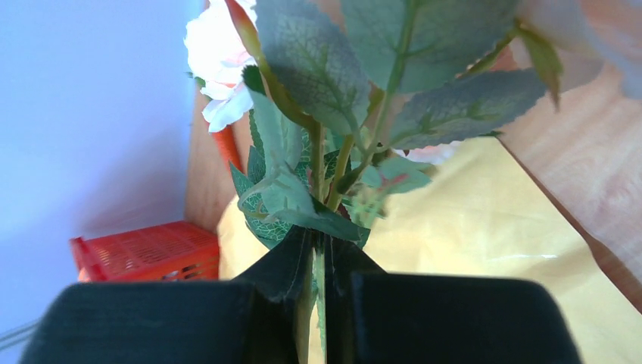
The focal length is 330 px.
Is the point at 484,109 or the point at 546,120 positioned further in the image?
the point at 546,120

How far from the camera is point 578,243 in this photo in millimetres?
216

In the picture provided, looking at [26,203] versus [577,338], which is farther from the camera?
[26,203]

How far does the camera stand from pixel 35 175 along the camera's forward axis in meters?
0.57

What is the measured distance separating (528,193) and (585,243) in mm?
45

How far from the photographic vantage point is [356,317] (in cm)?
3.2

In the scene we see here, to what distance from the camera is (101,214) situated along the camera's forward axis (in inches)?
28.13

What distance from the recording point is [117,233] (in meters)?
0.78

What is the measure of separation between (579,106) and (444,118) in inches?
6.63

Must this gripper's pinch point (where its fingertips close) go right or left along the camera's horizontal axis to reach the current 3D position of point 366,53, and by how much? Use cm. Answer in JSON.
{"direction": "right", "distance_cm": 1.9}

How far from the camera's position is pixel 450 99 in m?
0.09

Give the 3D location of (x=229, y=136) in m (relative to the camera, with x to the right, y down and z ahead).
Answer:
(-0.143, -0.071, 0.528)

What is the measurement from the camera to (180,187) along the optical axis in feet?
2.64

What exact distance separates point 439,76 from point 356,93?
23 millimetres

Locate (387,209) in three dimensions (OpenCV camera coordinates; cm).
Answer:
(7.2, 3.0, 33.5)

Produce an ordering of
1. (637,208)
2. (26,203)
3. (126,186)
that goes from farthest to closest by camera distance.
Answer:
(126,186) > (26,203) > (637,208)

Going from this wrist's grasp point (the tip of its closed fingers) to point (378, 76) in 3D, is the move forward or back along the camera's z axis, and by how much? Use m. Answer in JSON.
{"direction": "back", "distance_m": 0.060}

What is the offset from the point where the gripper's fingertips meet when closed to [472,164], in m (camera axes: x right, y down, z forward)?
(0.130, -0.031, 0.109)

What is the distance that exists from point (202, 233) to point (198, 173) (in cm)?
13.2

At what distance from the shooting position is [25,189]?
57.5cm

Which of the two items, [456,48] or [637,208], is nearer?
[456,48]

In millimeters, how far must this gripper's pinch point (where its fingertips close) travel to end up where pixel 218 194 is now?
534

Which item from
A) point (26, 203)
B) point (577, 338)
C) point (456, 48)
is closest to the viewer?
point (456, 48)

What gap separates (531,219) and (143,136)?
65.7 centimetres

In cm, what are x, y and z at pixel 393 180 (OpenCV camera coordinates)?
(6.8, 0.0, 29.2)

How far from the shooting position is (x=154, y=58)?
21.65 inches

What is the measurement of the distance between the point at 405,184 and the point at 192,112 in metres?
0.51
